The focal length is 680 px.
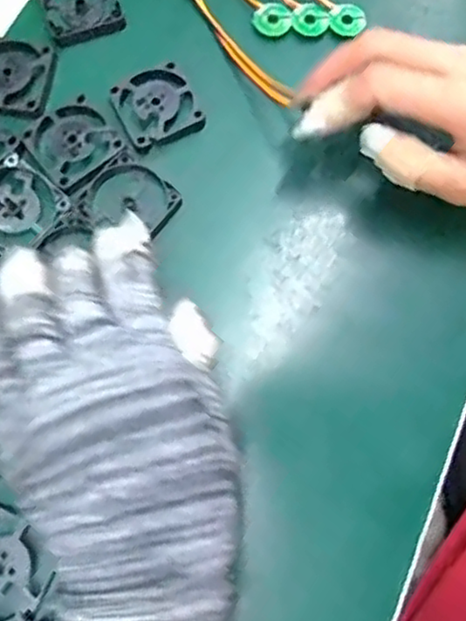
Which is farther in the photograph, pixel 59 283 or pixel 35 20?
pixel 35 20

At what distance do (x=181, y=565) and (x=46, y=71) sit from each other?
24.7cm

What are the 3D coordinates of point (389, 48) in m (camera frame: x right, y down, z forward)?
(0.069, -0.116, 0.283)

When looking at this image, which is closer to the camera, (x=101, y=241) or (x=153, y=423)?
(x=153, y=423)

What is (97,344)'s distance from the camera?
0.841ft

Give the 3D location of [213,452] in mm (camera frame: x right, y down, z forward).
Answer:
(-6, 49, 261)

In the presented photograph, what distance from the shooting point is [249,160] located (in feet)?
1.148

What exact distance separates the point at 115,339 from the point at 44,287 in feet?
0.133

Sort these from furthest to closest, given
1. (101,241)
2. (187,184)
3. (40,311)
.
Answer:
1. (187,184)
2. (101,241)
3. (40,311)

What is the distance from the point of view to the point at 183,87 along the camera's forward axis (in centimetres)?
34.7

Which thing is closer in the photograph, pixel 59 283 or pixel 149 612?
pixel 149 612

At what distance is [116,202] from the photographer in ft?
1.104

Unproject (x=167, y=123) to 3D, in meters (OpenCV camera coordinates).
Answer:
(-0.033, -0.097, 0.343)

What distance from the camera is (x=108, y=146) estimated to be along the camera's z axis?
1.117 ft

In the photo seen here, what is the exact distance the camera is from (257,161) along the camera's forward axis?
35.1 centimetres

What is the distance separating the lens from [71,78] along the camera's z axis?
1.146 feet

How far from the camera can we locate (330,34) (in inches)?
14.14

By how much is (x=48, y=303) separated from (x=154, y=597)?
0.108 meters

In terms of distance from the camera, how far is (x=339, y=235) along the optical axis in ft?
1.123

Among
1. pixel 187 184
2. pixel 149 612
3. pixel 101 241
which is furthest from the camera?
pixel 187 184

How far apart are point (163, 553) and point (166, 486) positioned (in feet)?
0.067

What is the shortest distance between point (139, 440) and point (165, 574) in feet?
0.139
